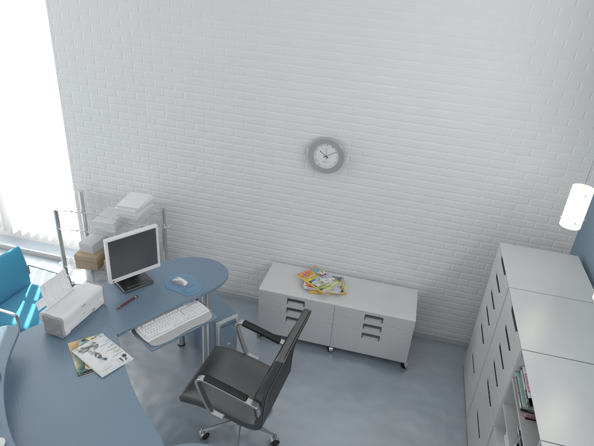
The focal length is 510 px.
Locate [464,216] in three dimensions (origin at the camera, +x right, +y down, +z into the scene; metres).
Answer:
(1.27, -0.05, 3.88)

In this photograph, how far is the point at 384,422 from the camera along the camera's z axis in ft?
11.8

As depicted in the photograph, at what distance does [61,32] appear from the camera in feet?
13.1

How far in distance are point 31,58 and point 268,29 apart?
6.91ft

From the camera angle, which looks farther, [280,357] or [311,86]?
[311,86]

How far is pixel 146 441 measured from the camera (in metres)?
2.45

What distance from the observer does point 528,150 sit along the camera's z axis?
11.7 feet

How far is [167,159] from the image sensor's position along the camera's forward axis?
14.1ft

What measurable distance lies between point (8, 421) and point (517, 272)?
2.99m

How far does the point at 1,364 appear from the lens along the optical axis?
8.62 ft

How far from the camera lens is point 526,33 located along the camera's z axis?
3.24 metres

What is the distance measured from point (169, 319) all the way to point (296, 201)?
1.43m

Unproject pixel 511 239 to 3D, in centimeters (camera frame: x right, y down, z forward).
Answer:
(162, 12, 387)

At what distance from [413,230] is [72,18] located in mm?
3087

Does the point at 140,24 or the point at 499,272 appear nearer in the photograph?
the point at 499,272

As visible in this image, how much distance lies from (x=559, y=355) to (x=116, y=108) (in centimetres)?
359

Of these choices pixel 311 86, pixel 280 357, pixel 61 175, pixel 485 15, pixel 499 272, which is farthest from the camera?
pixel 61 175

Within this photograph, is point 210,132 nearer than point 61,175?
Yes

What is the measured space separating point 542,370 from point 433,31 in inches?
85.3

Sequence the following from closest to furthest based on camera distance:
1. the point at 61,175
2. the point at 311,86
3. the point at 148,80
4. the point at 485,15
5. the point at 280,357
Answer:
the point at 280,357
the point at 485,15
the point at 311,86
the point at 148,80
the point at 61,175

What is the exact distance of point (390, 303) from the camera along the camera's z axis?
4016 millimetres

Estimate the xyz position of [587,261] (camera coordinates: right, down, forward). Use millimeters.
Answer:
(1947, 254, 3443)

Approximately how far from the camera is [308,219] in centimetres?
421
